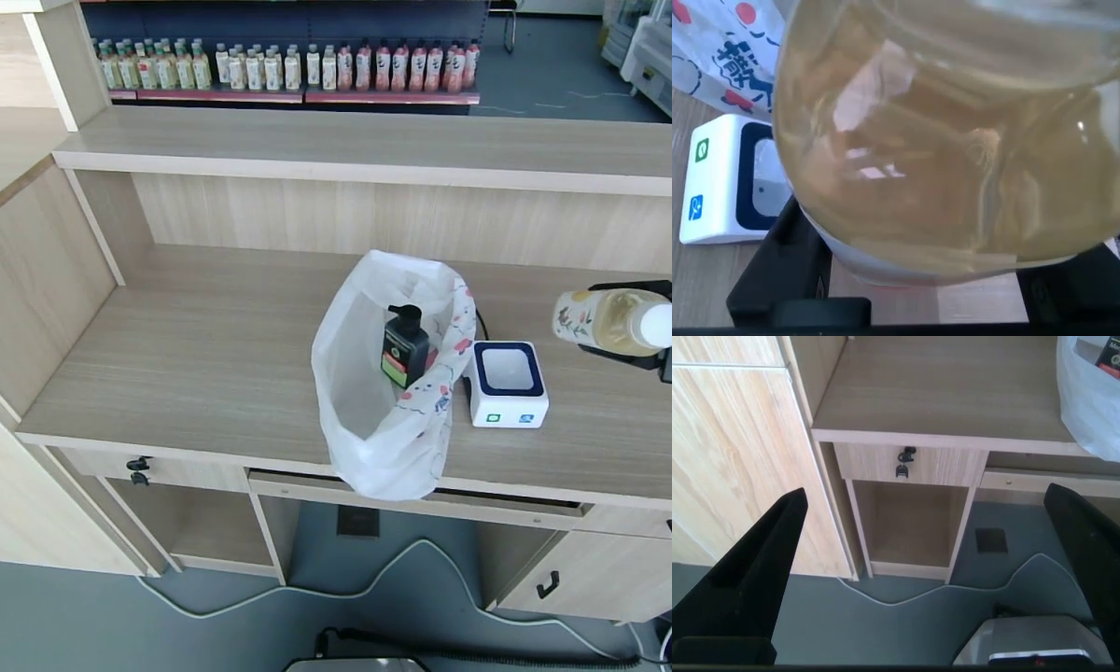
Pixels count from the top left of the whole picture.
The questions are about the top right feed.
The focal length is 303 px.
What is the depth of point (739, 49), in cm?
23.6
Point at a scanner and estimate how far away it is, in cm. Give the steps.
Pixel: (720, 190)
Endpoints: (731, 243), (746, 117)
Apparent size = sqrt((746 - 731)^2 + (243 - 117)^2) = 127 px
Actual size ≈ 9.4 cm
Depth = focal length * actual size / apparent size = 303 * 9.4 / 127 = 22.4 cm
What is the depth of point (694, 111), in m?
0.258
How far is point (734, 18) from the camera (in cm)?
21.8
